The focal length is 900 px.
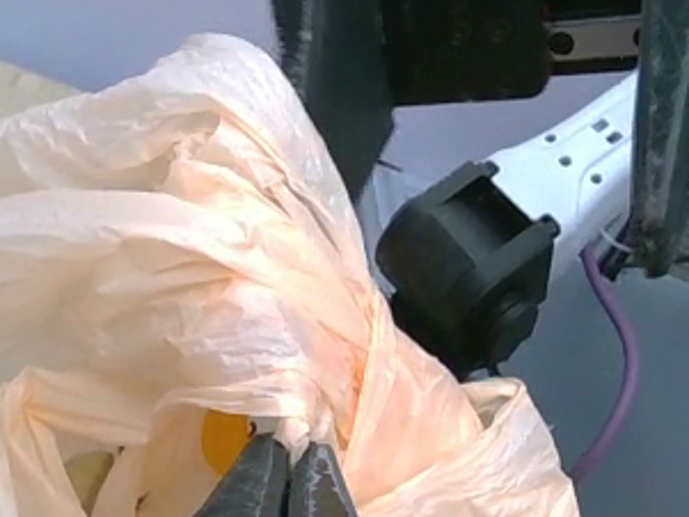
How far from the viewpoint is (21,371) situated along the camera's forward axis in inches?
6.22

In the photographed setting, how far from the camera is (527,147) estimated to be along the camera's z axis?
0.478 m

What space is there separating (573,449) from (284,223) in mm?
475

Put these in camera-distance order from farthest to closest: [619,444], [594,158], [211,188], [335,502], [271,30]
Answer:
[271,30] → [619,444] → [594,158] → [211,188] → [335,502]

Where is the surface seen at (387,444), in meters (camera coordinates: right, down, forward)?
(0.008, 0.034, 0.159)

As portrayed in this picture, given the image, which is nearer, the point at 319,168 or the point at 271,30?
the point at 319,168

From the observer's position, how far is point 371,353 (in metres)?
0.159

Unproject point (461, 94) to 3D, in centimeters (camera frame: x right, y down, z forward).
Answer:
(2.9, -4.0, 22.5)

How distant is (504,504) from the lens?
167mm

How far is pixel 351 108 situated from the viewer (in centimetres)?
19.4

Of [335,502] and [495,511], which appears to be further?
[495,511]

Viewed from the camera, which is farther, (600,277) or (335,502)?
(600,277)

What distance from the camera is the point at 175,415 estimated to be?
15.1 cm

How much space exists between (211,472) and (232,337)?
28 millimetres

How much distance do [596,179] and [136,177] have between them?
1.116ft

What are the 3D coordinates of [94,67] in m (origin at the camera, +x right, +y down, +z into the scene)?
(-0.197, -0.150, 0.711)

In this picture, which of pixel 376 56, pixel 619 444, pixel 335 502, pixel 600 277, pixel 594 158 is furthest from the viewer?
pixel 600 277

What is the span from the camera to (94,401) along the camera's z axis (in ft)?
0.514

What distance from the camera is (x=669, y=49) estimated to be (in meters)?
0.151

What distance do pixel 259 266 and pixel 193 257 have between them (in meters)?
0.011

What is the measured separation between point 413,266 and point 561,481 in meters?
0.274

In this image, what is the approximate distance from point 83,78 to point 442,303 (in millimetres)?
409

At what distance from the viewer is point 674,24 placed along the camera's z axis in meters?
0.152
